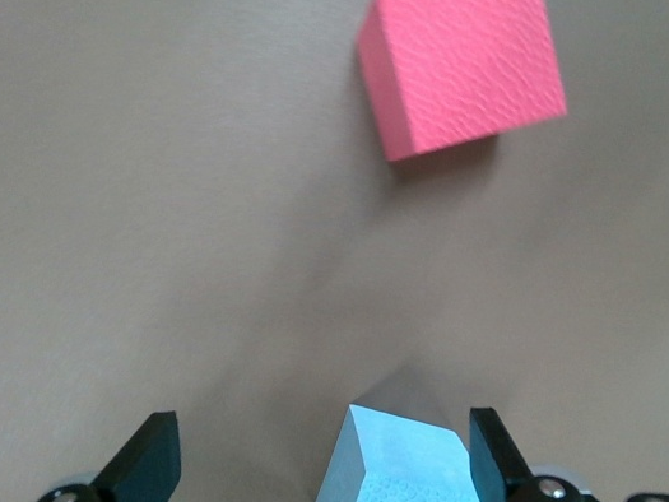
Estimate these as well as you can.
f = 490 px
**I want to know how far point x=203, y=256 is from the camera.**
236 mm

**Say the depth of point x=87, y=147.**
226 mm

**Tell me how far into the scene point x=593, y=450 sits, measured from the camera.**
266 mm

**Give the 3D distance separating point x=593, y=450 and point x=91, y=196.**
289 mm

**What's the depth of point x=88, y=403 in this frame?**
242 mm

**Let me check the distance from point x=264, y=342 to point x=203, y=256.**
51 mm

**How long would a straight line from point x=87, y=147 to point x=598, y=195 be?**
249 mm

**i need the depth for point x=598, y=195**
247 mm

